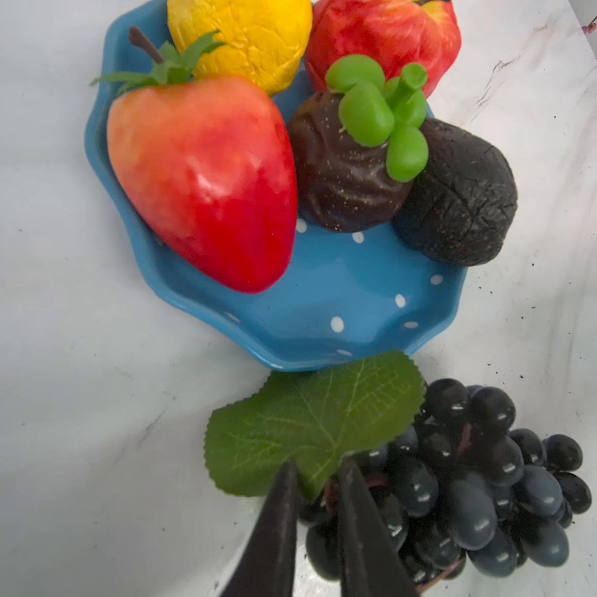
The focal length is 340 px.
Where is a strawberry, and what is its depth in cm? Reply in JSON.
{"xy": [199, 146], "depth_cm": 9.5}
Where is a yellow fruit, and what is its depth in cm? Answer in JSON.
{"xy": [265, 28], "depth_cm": 12.7}
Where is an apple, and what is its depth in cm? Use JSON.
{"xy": [401, 32], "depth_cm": 13.7}
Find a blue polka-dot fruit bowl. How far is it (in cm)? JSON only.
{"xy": [361, 297], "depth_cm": 17.0}
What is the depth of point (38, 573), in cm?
9.9
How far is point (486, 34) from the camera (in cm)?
34.5
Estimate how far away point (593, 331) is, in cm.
28.5
